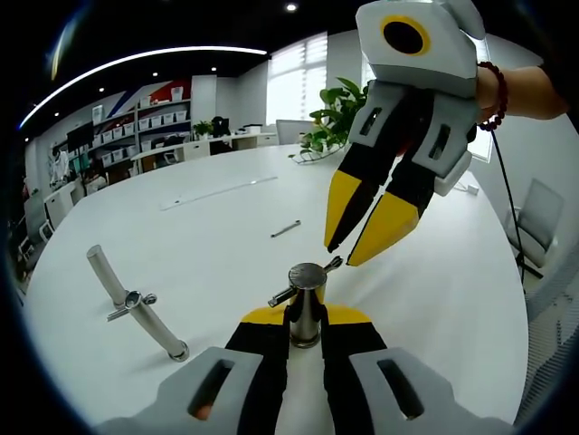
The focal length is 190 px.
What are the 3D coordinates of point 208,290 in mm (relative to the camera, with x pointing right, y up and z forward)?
(-88, -66, 157)

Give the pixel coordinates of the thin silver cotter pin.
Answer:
(282, 292)

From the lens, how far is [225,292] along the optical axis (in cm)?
15.8

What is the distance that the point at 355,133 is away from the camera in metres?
0.11

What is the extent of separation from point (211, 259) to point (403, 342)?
206 mm

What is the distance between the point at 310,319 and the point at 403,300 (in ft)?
0.34

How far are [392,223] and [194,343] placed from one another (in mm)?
158

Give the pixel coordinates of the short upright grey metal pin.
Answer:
(307, 304)

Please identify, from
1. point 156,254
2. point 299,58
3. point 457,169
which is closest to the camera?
point 457,169

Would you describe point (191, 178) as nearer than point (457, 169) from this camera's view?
No

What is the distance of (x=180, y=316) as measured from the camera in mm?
125

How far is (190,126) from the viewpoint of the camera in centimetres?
401.0

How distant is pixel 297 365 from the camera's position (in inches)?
4.03

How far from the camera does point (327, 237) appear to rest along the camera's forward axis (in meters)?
0.12

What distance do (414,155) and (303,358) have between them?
14.6 cm

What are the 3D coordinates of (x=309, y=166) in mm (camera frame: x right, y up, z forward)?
(27, 181, 623)

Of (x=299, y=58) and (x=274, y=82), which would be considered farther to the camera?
(x=274, y=82)

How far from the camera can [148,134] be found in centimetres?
328.9

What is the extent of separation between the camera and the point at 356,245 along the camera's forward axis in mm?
103
